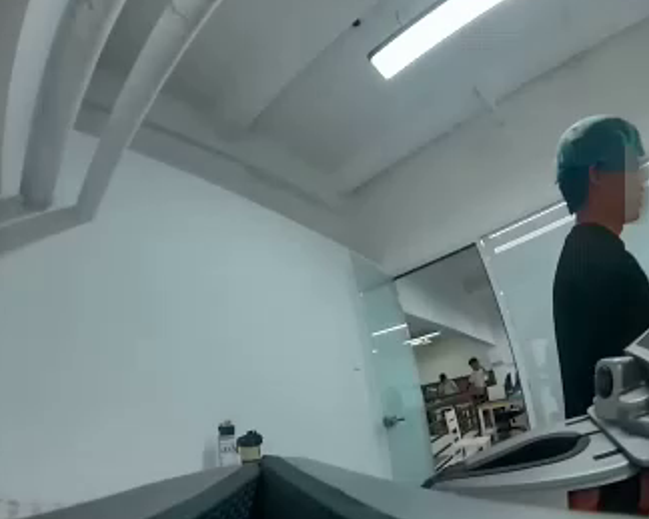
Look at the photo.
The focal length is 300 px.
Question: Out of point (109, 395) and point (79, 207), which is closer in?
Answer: point (109, 395)

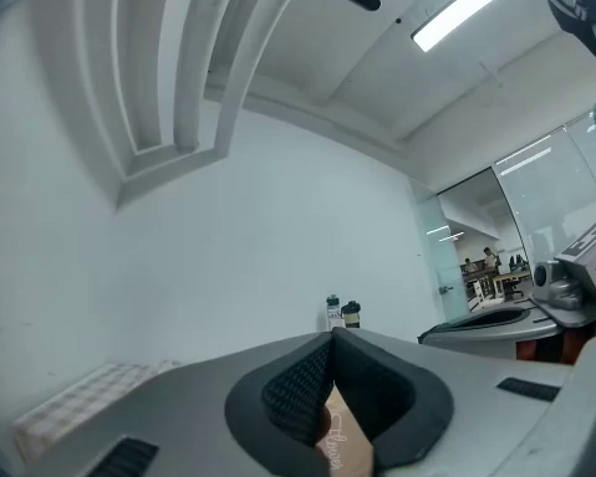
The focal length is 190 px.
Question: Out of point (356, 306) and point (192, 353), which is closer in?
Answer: point (192, 353)

